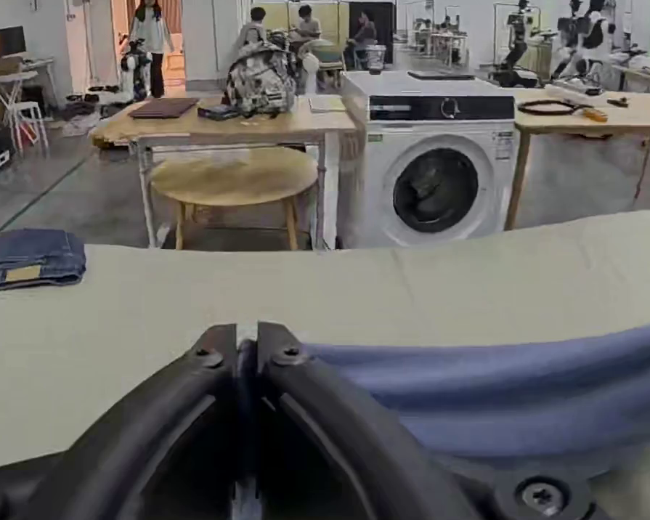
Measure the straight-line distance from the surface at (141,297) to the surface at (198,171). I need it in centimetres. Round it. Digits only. 111
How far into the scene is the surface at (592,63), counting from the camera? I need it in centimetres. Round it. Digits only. 349
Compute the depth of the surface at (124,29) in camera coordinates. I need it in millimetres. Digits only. 5170
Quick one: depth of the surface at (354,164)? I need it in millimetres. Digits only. 1550
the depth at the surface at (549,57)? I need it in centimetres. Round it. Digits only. 550
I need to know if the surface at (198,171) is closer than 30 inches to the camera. no
